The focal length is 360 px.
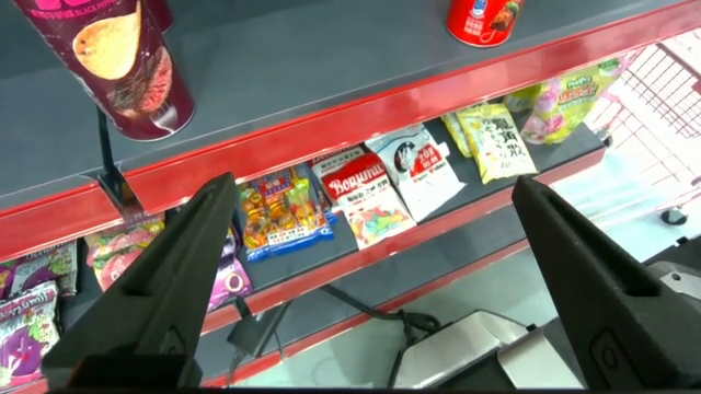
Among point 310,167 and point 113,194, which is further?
point 310,167

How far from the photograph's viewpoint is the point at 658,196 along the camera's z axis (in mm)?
1288

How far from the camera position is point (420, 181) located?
2.391 feet

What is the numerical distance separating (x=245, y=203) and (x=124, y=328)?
634mm

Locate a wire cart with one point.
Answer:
(668,77)

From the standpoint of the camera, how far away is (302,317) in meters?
1.023

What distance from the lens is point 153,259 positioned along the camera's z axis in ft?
0.287

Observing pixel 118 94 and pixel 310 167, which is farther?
pixel 310 167

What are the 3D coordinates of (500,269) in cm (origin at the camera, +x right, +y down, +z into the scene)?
(52.2, 22.6, 125.0)

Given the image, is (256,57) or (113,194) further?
(256,57)

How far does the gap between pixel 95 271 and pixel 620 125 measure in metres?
1.606

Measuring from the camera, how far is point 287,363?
3.460 ft

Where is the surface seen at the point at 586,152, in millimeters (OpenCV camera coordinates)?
(552, -124, 832)

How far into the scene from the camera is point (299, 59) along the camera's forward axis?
33.7 centimetres

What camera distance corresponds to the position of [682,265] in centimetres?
35.8

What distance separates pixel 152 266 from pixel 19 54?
0.393 metres

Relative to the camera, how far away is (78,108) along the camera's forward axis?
302mm

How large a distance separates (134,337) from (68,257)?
76.2 centimetres
